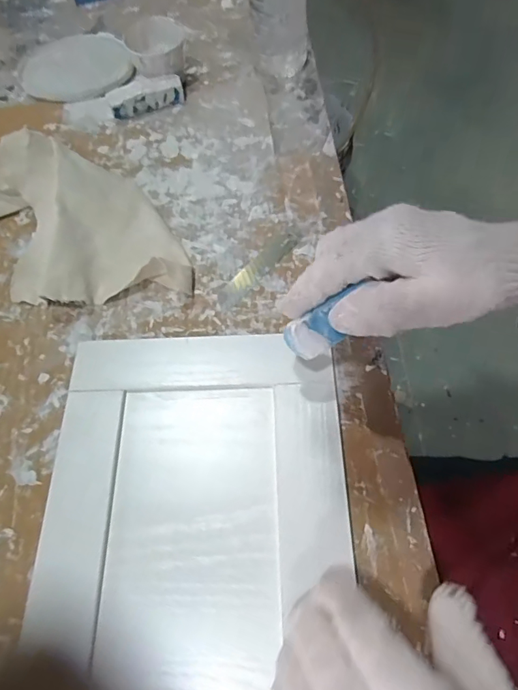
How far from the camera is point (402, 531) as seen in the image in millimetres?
279

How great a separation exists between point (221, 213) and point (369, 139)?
138.7 cm

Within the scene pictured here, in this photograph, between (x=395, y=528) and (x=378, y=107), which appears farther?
(x=378, y=107)

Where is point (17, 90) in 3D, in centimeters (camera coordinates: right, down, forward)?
(-26.3, -27.8, 51.0)

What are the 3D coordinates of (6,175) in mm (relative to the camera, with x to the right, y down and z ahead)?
(-216, -145, 400)

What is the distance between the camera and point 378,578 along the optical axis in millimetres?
262

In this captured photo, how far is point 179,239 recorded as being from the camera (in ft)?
1.281

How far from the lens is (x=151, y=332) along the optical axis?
0.349 m

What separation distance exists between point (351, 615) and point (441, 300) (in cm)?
15.3

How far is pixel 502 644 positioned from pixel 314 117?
465 mm

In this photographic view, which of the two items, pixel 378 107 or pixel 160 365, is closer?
pixel 160 365

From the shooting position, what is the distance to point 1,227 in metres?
0.408

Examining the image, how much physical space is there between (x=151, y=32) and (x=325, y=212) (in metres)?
0.275

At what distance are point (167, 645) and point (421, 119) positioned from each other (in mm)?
1820

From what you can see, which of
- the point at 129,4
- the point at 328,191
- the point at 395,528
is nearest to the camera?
the point at 395,528

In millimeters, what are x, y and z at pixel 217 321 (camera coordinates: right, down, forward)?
(-31, -17, 351)

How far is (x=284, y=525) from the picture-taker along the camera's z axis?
27.3 centimetres

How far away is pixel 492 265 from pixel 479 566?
9.36 inches

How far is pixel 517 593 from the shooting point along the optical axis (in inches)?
12.60

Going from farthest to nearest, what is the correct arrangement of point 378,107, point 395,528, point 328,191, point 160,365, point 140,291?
point 378,107
point 328,191
point 140,291
point 160,365
point 395,528

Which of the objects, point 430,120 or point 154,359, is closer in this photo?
point 154,359

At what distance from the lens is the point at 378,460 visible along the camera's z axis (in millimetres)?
299

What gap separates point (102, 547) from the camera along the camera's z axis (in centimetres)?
26.3
